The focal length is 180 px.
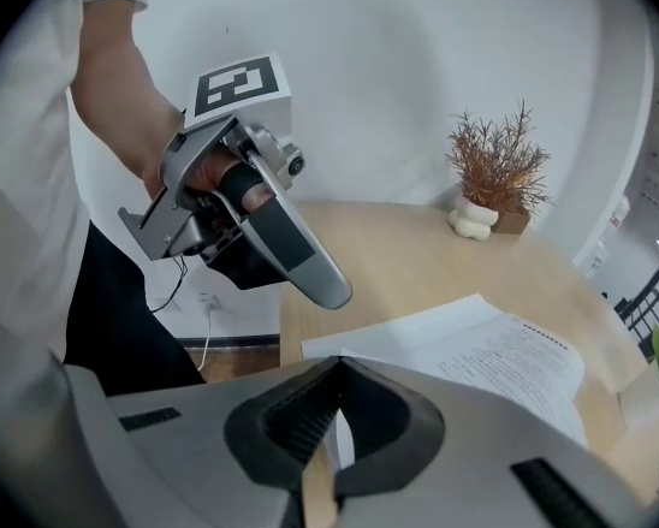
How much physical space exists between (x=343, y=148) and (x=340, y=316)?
0.383 meters

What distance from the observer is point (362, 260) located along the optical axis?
0.889 ft

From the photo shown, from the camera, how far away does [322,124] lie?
34.7 centimetres

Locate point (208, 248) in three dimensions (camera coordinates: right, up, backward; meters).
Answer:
(-0.108, 0.014, -0.148)

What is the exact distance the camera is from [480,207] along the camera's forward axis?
30.5 centimetres

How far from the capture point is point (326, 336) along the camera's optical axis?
173mm

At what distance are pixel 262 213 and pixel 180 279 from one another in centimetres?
63.1

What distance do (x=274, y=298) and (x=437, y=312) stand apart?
561mm

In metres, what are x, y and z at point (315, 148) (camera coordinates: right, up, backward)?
(-0.035, 0.266, -0.380)

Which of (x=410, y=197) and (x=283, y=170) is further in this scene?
(x=410, y=197)

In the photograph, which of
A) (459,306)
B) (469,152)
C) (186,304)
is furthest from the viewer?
(186,304)

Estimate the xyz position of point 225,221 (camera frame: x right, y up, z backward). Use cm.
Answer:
(-9.0, 3.6, -14.6)

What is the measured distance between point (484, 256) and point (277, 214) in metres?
0.409

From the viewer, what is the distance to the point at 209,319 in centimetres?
65.4

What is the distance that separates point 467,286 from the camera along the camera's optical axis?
23.5 centimetres

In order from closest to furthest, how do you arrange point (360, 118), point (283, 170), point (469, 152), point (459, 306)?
point (283, 170), point (459, 306), point (469, 152), point (360, 118)

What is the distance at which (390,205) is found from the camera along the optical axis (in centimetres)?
46.3

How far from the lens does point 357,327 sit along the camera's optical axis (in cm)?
18.2

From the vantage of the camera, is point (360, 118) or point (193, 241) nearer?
point (193, 241)

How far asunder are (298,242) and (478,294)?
0.907 feet

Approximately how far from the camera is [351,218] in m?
0.379

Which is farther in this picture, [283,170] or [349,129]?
[349,129]

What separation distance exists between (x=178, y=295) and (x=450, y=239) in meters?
0.851
